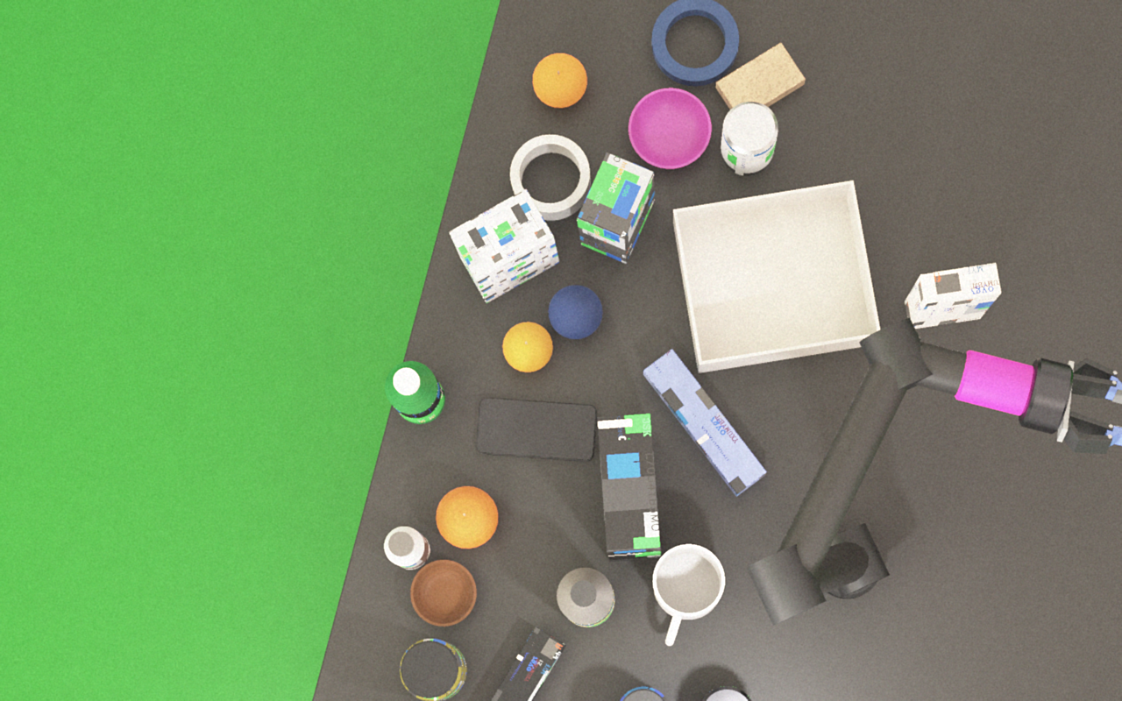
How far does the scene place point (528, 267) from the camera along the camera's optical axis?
9.375 feet

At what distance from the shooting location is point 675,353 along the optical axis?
2.87 metres

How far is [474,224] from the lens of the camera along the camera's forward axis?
2774 millimetres

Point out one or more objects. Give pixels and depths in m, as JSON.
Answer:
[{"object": "bin", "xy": [775, 276], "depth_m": 2.912}, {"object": "box", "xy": [953, 295], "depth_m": 2.715}]

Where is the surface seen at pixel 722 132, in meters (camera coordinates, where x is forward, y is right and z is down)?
(2.846, 0.196, -0.264)

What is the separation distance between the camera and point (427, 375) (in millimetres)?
2786

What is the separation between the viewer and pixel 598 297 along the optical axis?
2.88m

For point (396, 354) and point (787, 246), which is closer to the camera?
point (787, 246)

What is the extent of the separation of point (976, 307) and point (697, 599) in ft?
1.60

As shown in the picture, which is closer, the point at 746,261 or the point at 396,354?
the point at 746,261

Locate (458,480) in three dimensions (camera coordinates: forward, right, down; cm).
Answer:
(289.4, -12.6, 16.1)

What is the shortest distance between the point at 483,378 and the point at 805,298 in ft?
1.35

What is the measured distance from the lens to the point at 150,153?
3800 millimetres

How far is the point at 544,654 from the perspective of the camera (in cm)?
281.9

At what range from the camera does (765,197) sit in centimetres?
285.8

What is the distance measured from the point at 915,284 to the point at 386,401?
1182 millimetres

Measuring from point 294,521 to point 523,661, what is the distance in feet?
3.16

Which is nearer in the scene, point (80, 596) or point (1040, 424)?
point (1040, 424)
